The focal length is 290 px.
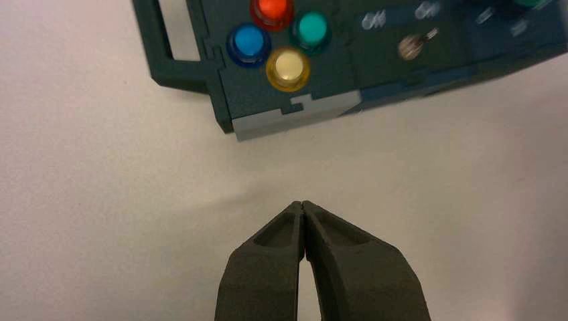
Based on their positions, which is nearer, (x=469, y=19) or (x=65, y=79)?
(x=469, y=19)

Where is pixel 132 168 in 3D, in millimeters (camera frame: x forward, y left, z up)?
(286, 150, -7)

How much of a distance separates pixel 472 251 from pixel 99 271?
395 millimetres

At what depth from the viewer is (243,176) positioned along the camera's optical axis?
298mm

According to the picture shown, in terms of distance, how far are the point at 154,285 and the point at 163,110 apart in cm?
17.7

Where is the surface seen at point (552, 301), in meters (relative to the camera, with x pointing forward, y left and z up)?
(0.331, -0.310, -0.162)

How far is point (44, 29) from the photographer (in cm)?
27.7

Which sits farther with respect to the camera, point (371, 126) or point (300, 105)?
point (371, 126)

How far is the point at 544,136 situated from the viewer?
1.095ft

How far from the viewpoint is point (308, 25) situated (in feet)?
0.684

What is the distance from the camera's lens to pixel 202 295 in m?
0.292

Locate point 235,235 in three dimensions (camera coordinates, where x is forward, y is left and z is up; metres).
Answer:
(0.296, 0.049, -0.077)

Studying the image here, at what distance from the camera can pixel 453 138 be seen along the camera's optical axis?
0.322 metres

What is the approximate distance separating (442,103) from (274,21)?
21.9cm

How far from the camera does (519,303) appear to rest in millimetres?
327

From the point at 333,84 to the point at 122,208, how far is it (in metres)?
0.233

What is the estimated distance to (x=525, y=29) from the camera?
0.231 metres

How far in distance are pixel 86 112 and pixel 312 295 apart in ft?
0.961

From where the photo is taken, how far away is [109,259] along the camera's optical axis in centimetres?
28.4

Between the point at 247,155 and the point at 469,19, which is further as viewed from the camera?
the point at 247,155

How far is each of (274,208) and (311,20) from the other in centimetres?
17.9
